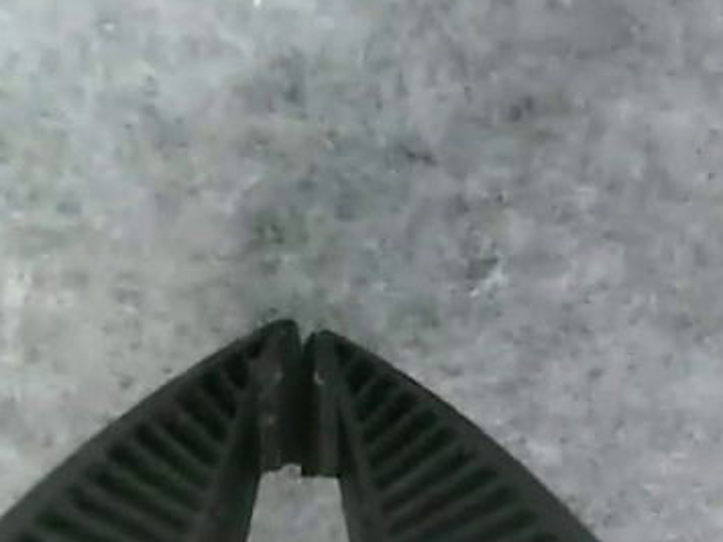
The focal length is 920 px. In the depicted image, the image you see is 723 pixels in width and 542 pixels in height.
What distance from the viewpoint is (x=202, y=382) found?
11.2 cm

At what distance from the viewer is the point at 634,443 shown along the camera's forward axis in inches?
5.41

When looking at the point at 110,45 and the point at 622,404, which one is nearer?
the point at 110,45

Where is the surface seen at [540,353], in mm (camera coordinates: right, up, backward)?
(25, -12, -132)

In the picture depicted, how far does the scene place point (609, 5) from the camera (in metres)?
0.12

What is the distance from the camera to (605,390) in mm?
135

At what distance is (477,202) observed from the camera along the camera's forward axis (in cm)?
12.5

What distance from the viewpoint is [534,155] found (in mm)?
125

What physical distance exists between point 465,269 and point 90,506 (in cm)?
5.8

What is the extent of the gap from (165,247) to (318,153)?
0.02 m

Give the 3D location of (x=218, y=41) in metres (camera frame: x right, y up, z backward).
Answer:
(-0.018, 0.029, -0.116)

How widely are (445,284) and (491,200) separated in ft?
0.04

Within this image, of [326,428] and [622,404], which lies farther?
[622,404]

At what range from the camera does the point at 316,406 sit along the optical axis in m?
0.12

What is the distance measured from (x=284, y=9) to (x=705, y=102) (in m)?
0.06

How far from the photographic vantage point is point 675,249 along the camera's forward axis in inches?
5.12

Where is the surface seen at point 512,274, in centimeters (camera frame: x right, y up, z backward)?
(2.1, 0.0, -12.9)

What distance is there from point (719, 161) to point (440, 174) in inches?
1.52

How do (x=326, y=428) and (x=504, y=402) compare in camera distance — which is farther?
(x=504, y=402)

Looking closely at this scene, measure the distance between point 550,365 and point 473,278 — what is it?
1.7 cm

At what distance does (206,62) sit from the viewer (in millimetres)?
117
